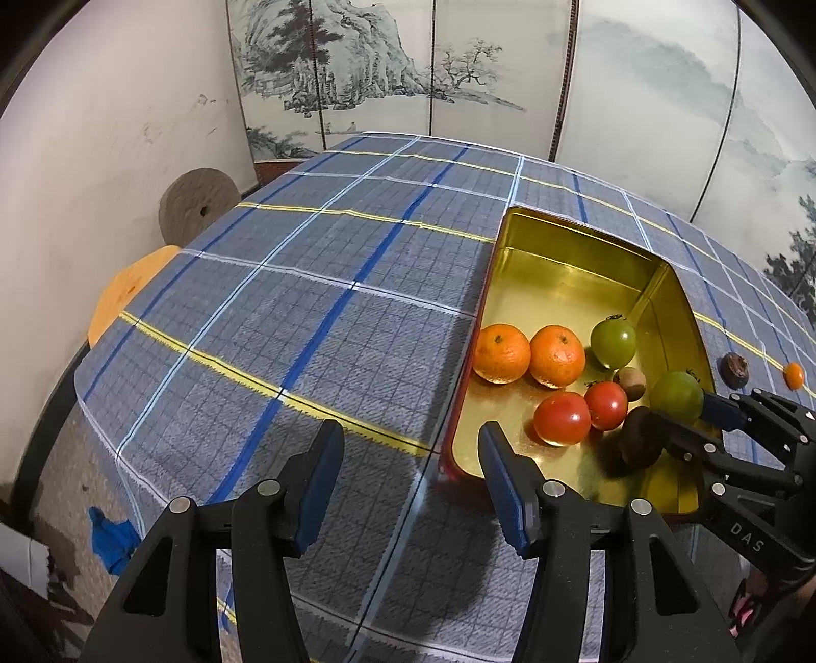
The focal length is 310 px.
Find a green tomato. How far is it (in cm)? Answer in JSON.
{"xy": [613, 343], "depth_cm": 18.3}
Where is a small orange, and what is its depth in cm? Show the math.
Position in the image: (503, 348)
Opposite edges: (497, 383), (508, 324)
Size in pixels = √((508 − 497)² + (383 − 324)²) = 60 px
True size ≈ 3.6 cm
Depth = focal length × true size ÷ size in pixels = 310 × 3.6 ÷ 60 = 18.6 cm
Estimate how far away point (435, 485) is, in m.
0.159
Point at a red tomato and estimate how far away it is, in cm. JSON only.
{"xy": [562, 419], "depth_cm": 15.2}
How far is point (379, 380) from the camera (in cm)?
19.9
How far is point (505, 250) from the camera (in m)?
0.276
